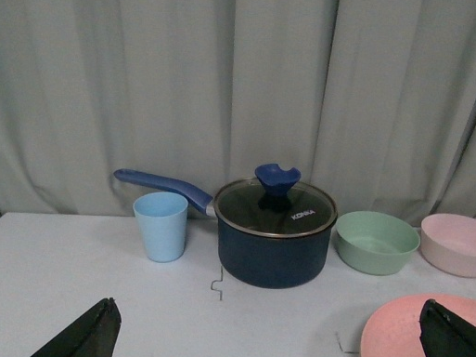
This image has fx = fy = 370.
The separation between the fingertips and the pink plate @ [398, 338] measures 14.9 in.
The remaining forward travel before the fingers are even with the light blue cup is 14.4 in.
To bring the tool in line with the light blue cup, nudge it left.
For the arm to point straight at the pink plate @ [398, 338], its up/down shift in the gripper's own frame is 9.8 in down.
